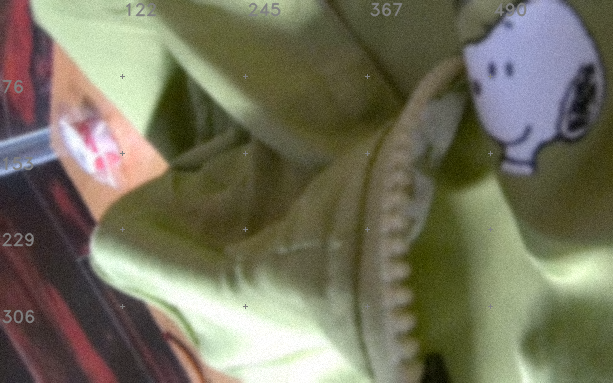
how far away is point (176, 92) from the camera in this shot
About 10.9 inches from the camera.

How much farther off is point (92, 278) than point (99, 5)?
Just about 23.6 inches.

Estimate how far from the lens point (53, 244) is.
I'd say 33.1 inches.

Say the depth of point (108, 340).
Depth: 32.9 inches.

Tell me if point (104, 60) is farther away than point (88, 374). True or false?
false

